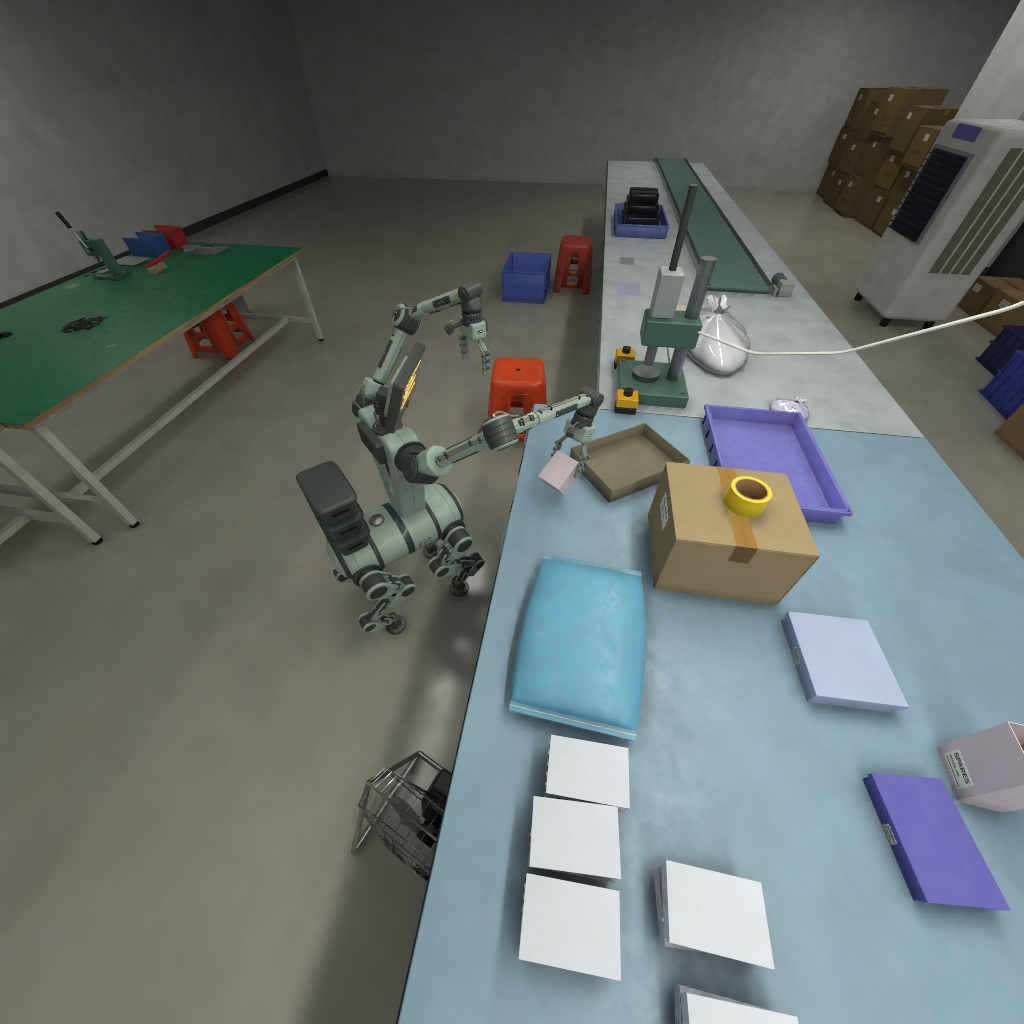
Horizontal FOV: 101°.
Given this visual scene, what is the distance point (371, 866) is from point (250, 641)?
1.07 m

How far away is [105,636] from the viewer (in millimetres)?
1936

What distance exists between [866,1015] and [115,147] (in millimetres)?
8649

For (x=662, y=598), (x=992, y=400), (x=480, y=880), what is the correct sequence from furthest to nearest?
1. (x=992, y=400)
2. (x=662, y=598)
3. (x=480, y=880)

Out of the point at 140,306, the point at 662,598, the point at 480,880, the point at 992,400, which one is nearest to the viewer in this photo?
the point at 480,880

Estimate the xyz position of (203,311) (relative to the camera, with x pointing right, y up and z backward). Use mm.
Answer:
(-1888, 1227, -2588)

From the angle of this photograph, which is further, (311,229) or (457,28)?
(457,28)

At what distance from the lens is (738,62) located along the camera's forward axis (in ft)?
23.14

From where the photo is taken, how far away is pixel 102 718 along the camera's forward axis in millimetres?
1698

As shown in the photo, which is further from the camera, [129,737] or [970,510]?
[129,737]

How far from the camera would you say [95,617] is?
2.00 meters

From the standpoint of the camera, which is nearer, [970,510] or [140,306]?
[970,510]

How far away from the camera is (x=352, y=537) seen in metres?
1.52

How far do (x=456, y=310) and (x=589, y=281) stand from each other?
149.2cm

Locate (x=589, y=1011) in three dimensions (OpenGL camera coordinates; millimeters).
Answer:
(127, -817, -691)

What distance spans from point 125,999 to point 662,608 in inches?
73.89

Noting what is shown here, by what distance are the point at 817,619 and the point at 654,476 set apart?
0.63 m

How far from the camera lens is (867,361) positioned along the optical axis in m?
3.65

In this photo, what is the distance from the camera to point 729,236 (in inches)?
135.35

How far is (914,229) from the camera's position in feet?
12.27

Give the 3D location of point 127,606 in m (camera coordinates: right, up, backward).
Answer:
(-1.856, -0.456, -2.041)

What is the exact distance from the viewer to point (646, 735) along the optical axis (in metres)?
0.97

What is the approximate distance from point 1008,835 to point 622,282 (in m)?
3.00
